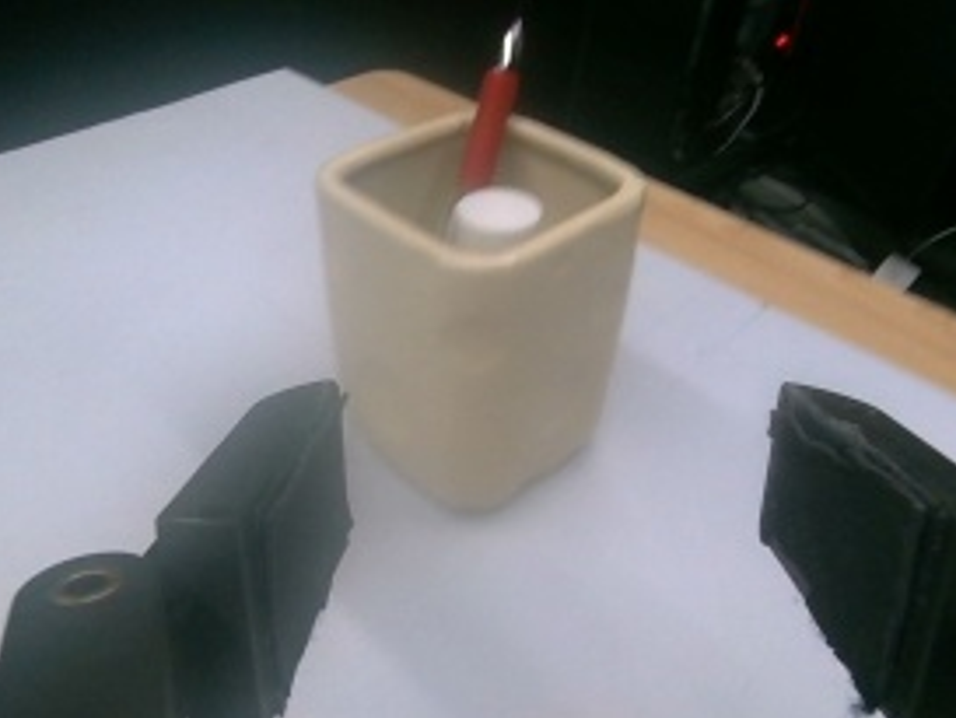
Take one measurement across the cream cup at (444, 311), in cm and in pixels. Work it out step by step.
True size ≈ 9.4 cm
Endpoints: (330, 305), (620, 321)
Size in pixels = √((620 - 330)² + (321 - 305)²) = 290 px
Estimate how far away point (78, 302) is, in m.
0.348
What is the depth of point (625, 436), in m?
0.306
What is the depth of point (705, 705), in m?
0.226
